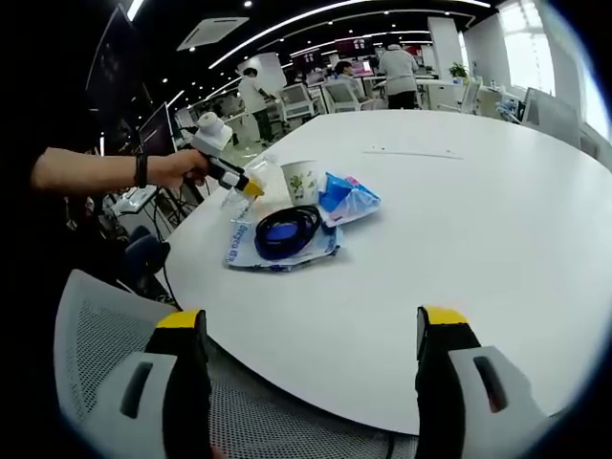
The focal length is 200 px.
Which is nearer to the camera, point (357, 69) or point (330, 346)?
point (330, 346)

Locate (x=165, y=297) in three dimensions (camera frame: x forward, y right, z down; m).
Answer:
(0.318, -0.291, 0.147)

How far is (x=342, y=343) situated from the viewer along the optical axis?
0.633 ft

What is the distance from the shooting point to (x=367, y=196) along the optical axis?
0.304m

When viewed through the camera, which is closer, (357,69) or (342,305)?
(342,305)

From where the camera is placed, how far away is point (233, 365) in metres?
0.201

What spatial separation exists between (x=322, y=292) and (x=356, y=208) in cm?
13.6

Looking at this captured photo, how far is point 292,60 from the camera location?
9.040ft

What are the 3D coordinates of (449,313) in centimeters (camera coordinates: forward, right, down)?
(8.0, 7.4, 4.6)

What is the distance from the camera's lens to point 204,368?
6.8cm

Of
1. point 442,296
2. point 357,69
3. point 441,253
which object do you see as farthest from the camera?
point 357,69

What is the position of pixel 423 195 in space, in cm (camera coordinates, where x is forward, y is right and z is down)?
(33.3, 21.3, -5.6)

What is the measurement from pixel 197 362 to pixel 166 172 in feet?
1.081

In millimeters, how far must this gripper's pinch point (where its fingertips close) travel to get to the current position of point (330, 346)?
103

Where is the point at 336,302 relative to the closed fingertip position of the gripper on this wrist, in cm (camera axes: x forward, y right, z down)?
(10.8, 2.2, 3.9)

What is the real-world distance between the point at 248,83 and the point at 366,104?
76.61 inches

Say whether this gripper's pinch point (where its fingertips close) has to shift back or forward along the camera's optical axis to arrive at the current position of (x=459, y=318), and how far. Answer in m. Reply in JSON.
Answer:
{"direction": "back", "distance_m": 0.054}

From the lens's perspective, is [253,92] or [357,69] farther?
[253,92]

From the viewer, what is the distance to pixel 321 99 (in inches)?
114.55

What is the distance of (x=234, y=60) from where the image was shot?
13.017ft

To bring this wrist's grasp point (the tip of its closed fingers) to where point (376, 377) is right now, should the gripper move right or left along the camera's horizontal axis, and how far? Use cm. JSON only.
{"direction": "right", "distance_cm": 5.6}

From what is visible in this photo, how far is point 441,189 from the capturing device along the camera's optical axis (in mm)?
330

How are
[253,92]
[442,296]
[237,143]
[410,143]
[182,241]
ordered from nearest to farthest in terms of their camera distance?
[442,296]
[182,241]
[410,143]
[253,92]
[237,143]

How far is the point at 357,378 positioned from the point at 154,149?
0.934 meters

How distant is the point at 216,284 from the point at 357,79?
271.0 cm

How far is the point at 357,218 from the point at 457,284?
18.2 centimetres

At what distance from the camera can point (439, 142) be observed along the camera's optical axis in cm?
48.6
